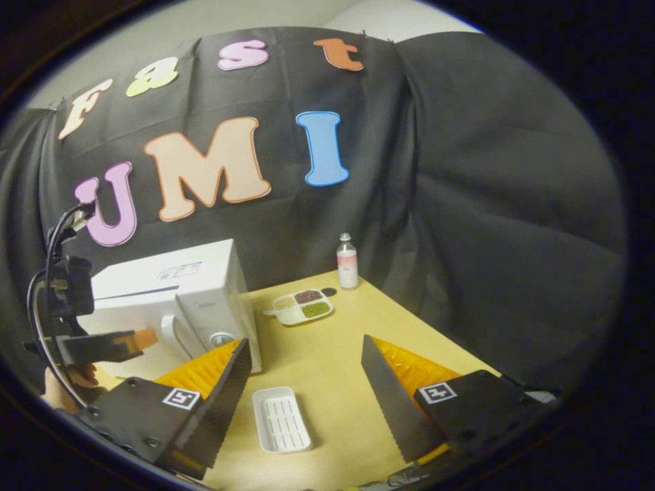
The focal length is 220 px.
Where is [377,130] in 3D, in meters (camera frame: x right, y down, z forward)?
(0.194, -0.467, 0.676)

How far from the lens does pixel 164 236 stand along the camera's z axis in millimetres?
540

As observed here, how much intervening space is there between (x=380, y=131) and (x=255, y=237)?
60.8 cm

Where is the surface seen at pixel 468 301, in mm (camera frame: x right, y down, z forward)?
(564, 237, 706)

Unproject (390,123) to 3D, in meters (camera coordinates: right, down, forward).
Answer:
(0.251, -0.515, 0.674)

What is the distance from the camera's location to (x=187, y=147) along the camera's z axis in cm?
48.1

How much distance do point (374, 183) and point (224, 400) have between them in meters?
0.78

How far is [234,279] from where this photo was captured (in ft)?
1.20

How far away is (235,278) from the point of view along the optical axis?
380 millimetres

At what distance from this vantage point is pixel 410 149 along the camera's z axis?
0.73 m

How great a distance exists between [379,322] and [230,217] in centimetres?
53.1

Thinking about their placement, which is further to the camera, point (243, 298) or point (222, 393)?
point (243, 298)

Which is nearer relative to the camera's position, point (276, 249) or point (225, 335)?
point (225, 335)

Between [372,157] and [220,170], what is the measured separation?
503 millimetres

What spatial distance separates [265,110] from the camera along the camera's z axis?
0.53 metres

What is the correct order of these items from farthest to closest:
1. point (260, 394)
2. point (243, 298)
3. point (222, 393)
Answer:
point (243, 298), point (260, 394), point (222, 393)

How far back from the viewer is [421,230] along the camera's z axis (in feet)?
2.78

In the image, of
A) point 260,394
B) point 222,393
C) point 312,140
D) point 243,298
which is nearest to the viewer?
point 222,393

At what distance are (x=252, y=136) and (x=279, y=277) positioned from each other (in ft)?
1.73

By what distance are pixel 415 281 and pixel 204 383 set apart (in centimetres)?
96.1

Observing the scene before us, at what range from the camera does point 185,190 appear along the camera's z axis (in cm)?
52.3

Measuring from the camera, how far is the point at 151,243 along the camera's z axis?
1.726 ft

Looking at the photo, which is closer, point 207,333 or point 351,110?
point 207,333
